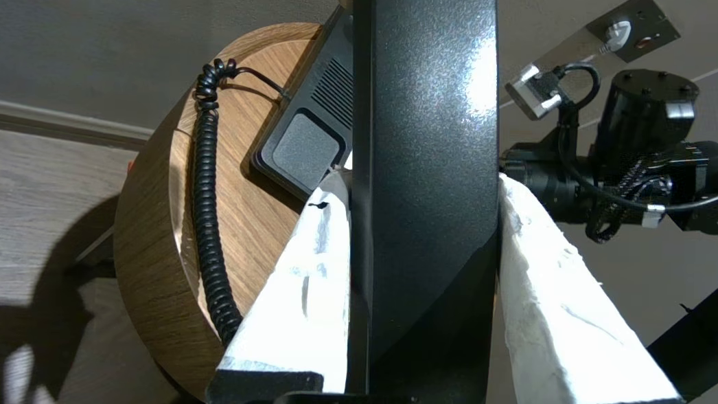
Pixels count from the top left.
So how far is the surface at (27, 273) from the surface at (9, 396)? About 19.2 centimetres, straight-line.
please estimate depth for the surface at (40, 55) Approximately 62.7 centimetres.
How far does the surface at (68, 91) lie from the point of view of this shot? The camera is 72.0 centimetres from the surface at (68, 91).
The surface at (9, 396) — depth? The camera is 71.7 centimetres from the surface at (9, 396).
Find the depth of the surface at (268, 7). It's about 58.4 centimetres away.
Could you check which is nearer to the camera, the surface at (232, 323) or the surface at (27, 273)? Closer: the surface at (232, 323)
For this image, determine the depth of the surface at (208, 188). Its depth is about 33.6 centimetres.
